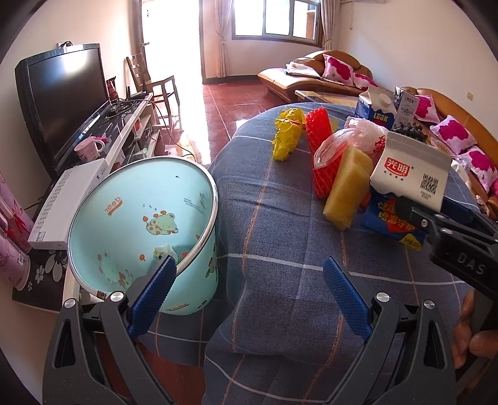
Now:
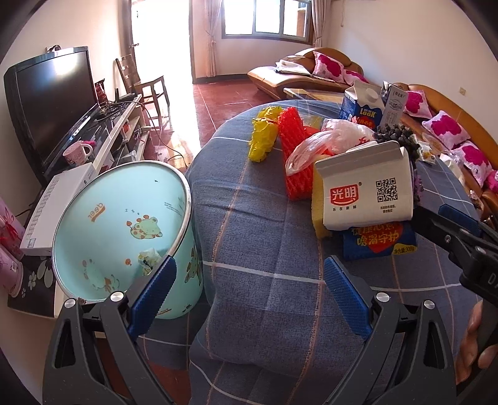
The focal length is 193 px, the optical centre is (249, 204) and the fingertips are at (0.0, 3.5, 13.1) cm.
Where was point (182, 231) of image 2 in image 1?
[210, 224]
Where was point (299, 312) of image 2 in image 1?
[327, 300]
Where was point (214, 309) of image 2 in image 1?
[244, 300]
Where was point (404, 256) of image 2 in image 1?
[416, 250]
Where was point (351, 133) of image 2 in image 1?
[372, 131]
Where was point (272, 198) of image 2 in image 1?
[298, 195]
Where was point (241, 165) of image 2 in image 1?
[265, 163]
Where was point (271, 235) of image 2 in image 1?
[298, 229]
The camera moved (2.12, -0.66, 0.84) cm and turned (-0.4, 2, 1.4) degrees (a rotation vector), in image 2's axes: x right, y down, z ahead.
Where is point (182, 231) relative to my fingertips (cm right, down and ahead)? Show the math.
Match in image 1: (210, 224)
Lens distortion: too large to triangulate
Depth by eye ≈ 18.2 cm
Right of the camera ≈ -6.6 cm
Down from the camera ≈ 2.6 cm
From the fingertips = (right, down, depth) - fingertips = (-6.6, 2.6, 18.2) - (0.0, 3.5, 13.1) = (-6.6, -0.9, 5.1) cm
Between the fingers? no
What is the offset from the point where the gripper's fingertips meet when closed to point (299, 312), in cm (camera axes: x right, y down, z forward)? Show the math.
Match in image 1: (327, 300)
Lens distortion: too large to triangulate
Depth by eye ≈ 12.2 cm
Right of the camera ≈ 3.7 cm
Down from the camera ≈ 7.8 cm
From the fingertips = (right, down, depth) - fingertips = (3.7, 7.8, 12.2) - (0.0, 3.5, 13.1) = (3.7, 4.3, -0.9) cm
Between the fingers? no
